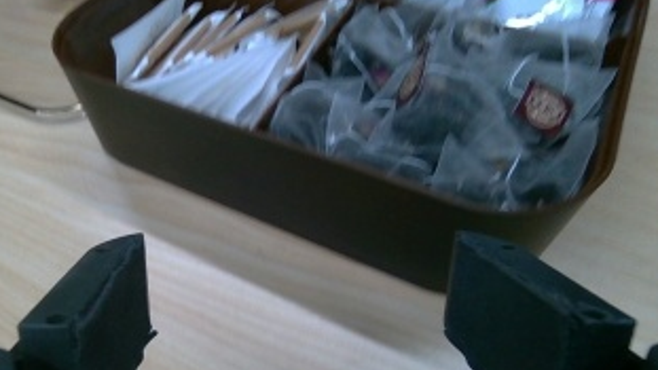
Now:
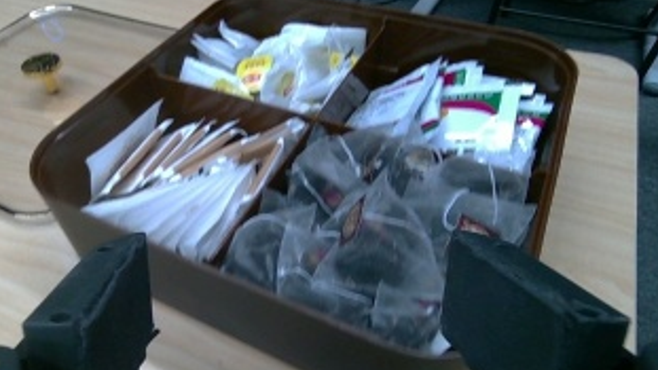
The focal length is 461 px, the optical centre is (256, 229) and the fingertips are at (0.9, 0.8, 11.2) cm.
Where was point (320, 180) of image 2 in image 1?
[368, 54]
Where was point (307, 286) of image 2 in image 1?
[361, 151]
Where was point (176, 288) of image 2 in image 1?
[214, 169]
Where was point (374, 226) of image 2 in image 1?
[437, 83]
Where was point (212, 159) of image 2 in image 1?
[248, 37]
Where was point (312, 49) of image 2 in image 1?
out of view
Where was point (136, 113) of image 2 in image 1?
out of view
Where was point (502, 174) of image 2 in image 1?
[574, 41]
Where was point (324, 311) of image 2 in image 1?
[382, 170]
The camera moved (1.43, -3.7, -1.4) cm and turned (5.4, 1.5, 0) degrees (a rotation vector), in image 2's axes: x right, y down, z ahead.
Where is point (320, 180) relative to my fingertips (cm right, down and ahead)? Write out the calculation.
Same point in image 1: (368, 54)
Lens distortion: small
Corrected for the turn = (368, 54) rotated by (-5.4, -1.5, 0) degrees = (352, 103)
Shift in y = 103 − 180 = -77 px
Pixels from centre = 103 − 229 = -126 px
Depth = (focal length × move down − pixels from centre × move ahead) / shift = (461 × (-3.7) − (-126) × (-1.4)) / (-77) = (-1705.7 − 176.4) / (-77) = -1882.1 / (-77) = 24.4 cm
Right of the camera = (x − centre x) × depth / focal length = (320 − 256) × 24.4 / 461 = 3.4 cm
Down from the camera = (y − centre y) × depth / focal length = (180 − 229) × 24.4 / 461 = -2.6 cm
From the fingertips = (right, down, depth) − fingertips = (3.4, -2.6, 24.4) − (0.9, 0.8, 11.2) = (2.5, -3.4, 13.2) cm
Between the fingers? no
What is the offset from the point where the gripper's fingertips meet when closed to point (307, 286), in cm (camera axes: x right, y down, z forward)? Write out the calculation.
Same point in image 1: (361, 151)
Lens distortion: small
Corrected for the turn = (361, 151) rotated by (-5.4, -1.5, 0) degrees = (347, 195)
Shift in y = 195 − 286 = -91 px
Pixels from centre = 195 − 229 = -34 px
Depth = (focal length × move down − pixels from centre × move ahead) / shift = (461 × (-3.7) − (-34) × (-1.4)) / (-91) = (-1705.7 − 47.6) / (-91) = -1753.3 / (-91) = 19.3 cm
Right of the camera = (x − centre x) × depth / focal length = (307 − 256) × 19.3 / 461 = 2.1 cm
Down from the camera = (y − centre y) × depth / focal length = (286 − 229) × 19.3 / 461 = 2.4 cm
From the fingertips = (right, down, depth) − fingertips = (2.1, 2.4, 19.3) − (0.9, 0.8, 11.2) = (1.2, 1.6, 8.1) cm
Between the fingers? no
